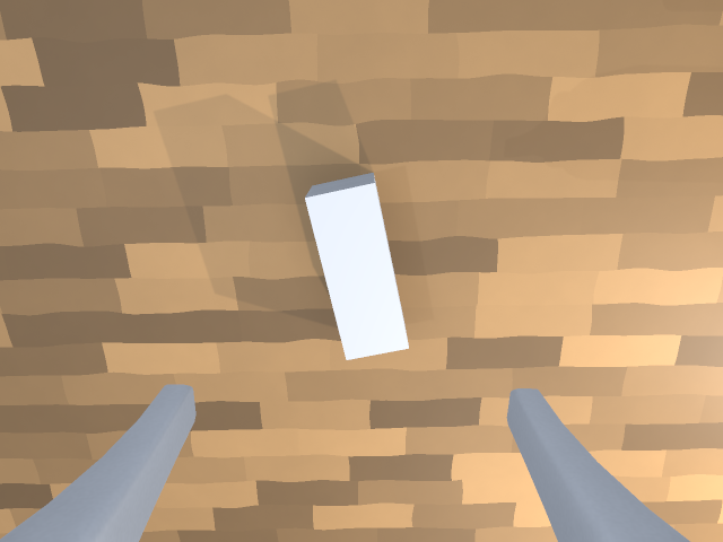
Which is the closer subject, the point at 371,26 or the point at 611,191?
the point at 371,26

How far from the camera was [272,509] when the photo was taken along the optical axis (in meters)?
0.479

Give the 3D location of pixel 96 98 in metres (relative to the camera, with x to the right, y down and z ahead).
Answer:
(-0.191, -0.124, 0.356)

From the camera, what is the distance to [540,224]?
1.262 feet

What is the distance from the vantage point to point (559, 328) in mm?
414

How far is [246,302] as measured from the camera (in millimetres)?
408

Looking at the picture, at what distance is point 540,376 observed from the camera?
42.9cm

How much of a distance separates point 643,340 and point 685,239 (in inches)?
3.52

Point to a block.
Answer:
(357, 265)

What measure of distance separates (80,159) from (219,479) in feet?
1.006

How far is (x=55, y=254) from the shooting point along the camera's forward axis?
39.5cm

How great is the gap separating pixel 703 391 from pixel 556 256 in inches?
7.48

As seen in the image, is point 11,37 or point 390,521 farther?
point 390,521

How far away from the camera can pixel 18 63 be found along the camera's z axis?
349 millimetres

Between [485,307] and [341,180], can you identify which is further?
[485,307]

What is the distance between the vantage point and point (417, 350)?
42.1 cm

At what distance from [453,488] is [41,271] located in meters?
0.409

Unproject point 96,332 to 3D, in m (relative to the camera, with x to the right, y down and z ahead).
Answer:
(-0.224, 0.052, 0.417)
